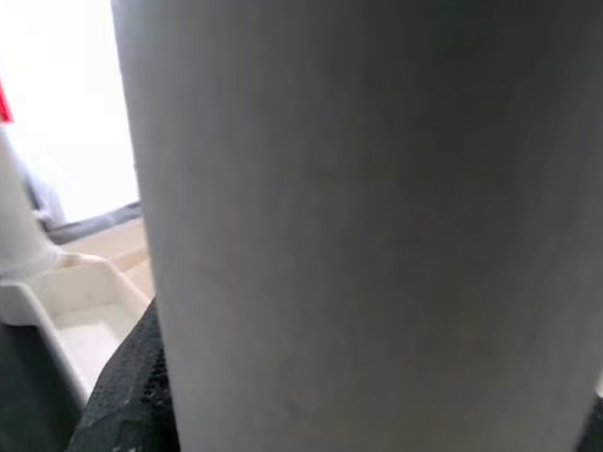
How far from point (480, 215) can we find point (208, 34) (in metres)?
0.028

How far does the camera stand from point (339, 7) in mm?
37

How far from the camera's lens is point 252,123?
42 millimetres

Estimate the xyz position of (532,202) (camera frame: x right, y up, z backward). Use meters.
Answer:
(0.020, 0.002, -0.043)

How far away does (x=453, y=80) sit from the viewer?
0.126ft

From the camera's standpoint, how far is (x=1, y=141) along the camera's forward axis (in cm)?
37.1

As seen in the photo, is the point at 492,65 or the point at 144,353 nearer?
the point at 492,65

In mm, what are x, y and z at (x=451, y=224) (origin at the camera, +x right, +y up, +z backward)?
(13, 0, -43)

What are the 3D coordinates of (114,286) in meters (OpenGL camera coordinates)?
(-0.135, -0.044, -0.352)

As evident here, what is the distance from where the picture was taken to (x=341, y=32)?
37 mm

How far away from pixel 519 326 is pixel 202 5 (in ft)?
0.136

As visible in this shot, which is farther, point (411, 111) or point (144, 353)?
point (144, 353)

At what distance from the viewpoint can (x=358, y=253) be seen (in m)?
0.045

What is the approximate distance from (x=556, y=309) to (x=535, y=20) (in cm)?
2.8

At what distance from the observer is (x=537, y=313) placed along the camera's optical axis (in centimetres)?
4.9

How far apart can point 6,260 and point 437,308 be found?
0.384 m

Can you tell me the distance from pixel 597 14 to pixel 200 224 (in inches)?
1.48

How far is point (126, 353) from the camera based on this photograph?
70 millimetres

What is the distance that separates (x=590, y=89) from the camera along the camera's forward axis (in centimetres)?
4.0
